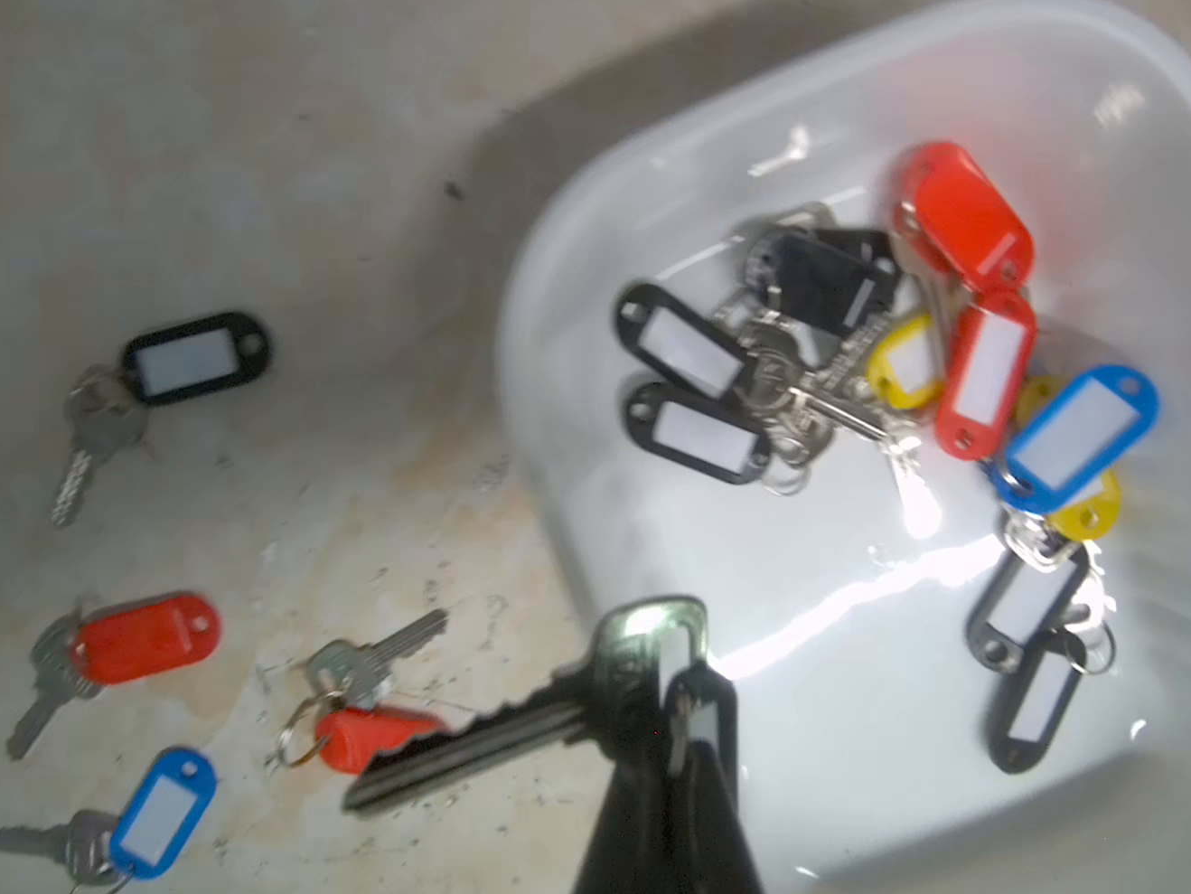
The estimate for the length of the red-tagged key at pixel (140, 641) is 5.2 centimetres.
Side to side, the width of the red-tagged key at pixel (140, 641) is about 2.2 centimetres.
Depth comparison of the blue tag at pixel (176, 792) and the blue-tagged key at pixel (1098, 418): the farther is the blue tag.
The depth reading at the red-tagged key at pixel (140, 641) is 20.4 centimetres.
